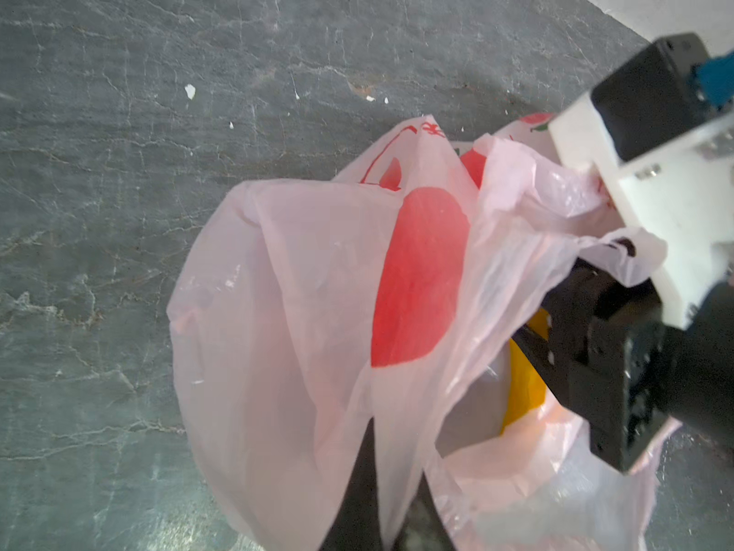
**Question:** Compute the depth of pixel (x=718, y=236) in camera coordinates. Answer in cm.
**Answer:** Somewhere near 10.0 cm.

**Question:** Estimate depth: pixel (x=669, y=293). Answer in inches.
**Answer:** The camera is 4.1 in from pixel (x=669, y=293).

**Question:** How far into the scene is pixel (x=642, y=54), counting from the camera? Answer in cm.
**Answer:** Pixel (x=642, y=54) sits about 9.2 cm away.

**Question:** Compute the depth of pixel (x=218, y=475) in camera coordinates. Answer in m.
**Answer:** It's 0.179 m away.

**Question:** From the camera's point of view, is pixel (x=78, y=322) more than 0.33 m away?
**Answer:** No.

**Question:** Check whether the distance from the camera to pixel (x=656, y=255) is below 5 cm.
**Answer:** No.

